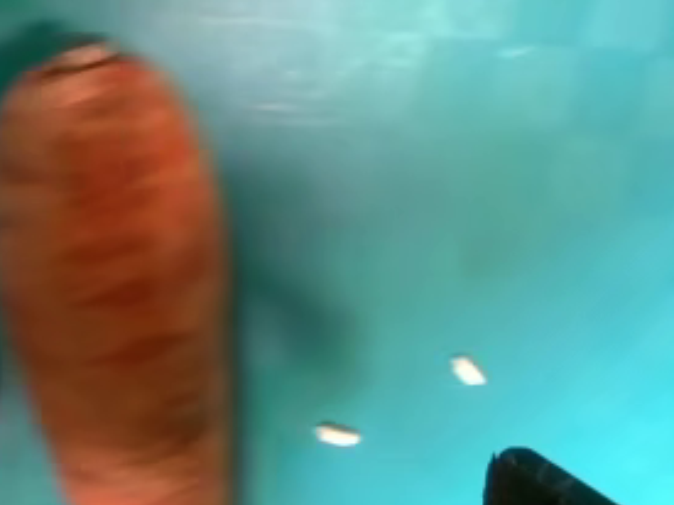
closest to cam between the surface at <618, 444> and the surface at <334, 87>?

the surface at <334, 87>

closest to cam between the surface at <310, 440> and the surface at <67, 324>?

the surface at <67, 324>

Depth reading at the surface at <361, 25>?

10.8cm

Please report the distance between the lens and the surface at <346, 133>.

11.3cm

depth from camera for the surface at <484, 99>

11.9cm

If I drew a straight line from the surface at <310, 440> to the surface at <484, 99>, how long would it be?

5.9cm

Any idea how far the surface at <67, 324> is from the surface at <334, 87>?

4.8cm

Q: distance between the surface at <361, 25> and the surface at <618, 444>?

9.3cm

